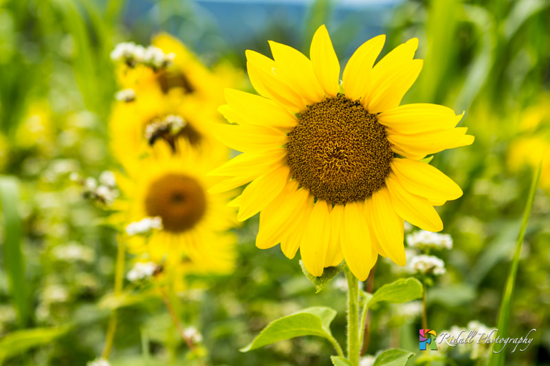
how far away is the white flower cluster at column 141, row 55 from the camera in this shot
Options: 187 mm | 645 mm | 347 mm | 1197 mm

645 mm

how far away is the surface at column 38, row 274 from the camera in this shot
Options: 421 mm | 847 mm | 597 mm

847 mm

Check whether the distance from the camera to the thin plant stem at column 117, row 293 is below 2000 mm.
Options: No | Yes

Yes

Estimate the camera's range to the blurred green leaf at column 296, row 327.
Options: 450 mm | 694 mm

450 mm

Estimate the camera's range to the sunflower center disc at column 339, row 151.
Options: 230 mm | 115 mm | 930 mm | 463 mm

463 mm

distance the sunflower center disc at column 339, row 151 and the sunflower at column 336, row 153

2 mm

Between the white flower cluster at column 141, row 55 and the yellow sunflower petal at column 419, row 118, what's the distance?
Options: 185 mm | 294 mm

294 mm

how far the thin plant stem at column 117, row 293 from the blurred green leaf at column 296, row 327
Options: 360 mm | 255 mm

255 mm

